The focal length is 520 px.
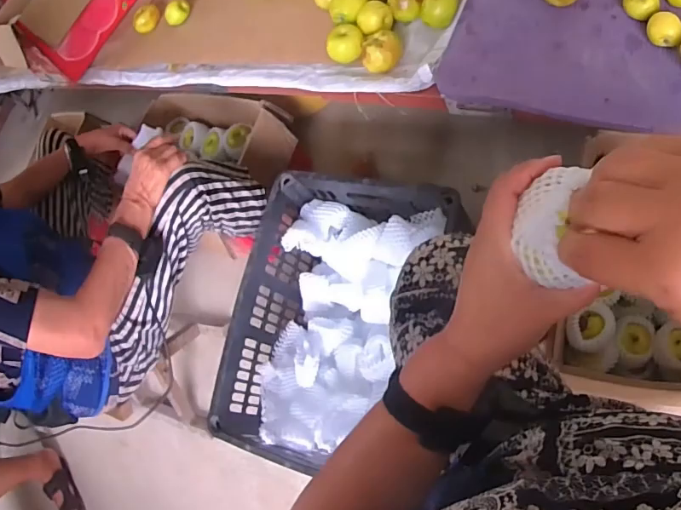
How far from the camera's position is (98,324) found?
706 mm

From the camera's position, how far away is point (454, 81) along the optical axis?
0.719 meters

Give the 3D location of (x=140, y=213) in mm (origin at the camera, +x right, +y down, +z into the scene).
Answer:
(-324, -54, 791)

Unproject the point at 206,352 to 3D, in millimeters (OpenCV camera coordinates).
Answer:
(-341, 239, 1250)

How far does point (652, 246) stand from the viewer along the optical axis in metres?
0.176

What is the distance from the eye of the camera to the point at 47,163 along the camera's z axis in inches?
40.37

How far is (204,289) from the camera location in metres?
1.328

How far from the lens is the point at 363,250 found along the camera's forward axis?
922 mm

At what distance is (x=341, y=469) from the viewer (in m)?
0.374

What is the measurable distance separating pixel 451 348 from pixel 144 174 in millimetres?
644

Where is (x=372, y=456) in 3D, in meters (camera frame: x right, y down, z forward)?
(0.016, 0.148, 0.366)

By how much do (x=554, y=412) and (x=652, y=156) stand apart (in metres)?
0.402

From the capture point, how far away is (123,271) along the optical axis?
0.758 meters

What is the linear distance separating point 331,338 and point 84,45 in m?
0.942

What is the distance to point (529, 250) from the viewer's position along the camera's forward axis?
0.991 feet
